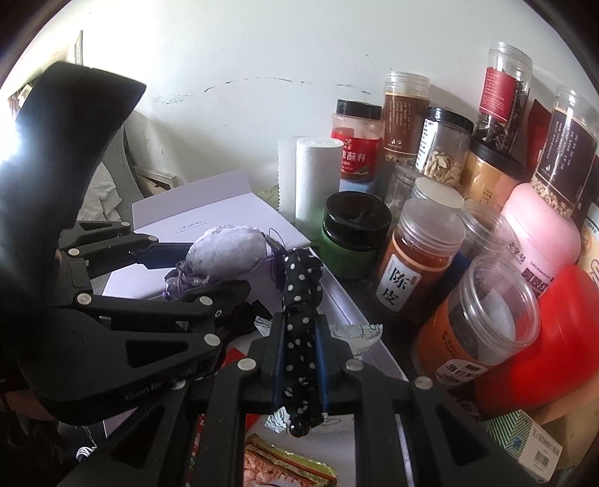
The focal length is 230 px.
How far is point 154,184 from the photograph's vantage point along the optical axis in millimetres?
738

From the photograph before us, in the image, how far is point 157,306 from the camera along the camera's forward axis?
8.6cm

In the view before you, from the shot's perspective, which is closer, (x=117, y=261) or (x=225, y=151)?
(x=117, y=261)

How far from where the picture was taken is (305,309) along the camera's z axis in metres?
0.112

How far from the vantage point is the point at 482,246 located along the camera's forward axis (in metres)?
0.147

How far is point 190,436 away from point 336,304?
16.4 cm

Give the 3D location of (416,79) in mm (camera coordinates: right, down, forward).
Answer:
(136, -206, 177)

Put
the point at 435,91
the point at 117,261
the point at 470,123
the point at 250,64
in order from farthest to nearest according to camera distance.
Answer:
the point at 250,64
the point at 435,91
the point at 470,123
the point at 117,261

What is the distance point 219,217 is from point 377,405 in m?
0.299

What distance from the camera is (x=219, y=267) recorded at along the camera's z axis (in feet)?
0.437

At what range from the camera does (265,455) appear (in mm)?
120

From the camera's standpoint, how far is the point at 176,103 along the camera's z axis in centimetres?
45.0

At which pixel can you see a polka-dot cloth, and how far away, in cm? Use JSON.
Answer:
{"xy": [301, 296], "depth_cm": 11.6}

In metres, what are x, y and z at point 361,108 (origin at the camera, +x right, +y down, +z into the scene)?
(0.079, -0.187, 0.233)

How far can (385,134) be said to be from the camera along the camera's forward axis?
0.242 meters

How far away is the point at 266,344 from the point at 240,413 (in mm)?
38

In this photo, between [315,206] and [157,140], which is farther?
[157,140]

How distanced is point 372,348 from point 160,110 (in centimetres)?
77.8
